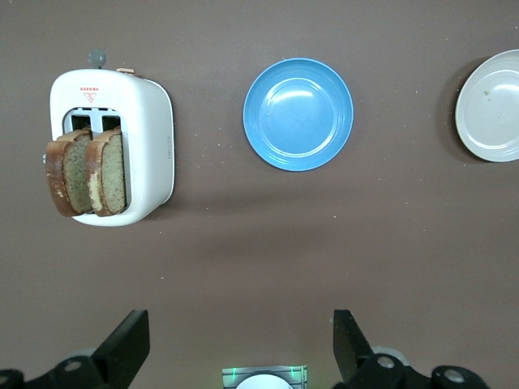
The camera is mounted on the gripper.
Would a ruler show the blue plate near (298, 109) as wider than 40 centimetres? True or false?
False.
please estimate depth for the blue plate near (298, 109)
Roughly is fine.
58 centimetres.
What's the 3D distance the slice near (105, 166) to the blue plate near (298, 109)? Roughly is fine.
35 centimetres.
